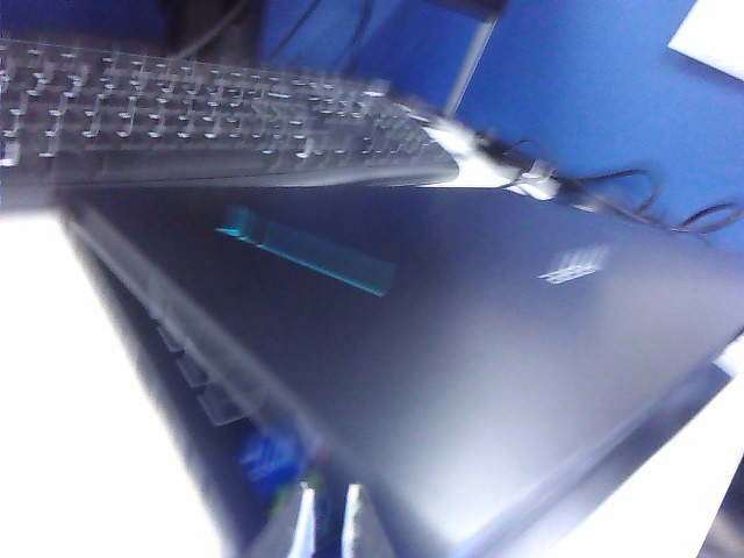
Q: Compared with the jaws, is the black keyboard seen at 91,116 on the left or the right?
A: left
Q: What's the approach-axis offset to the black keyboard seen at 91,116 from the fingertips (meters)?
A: 0.233
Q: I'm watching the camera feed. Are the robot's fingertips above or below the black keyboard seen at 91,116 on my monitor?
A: below
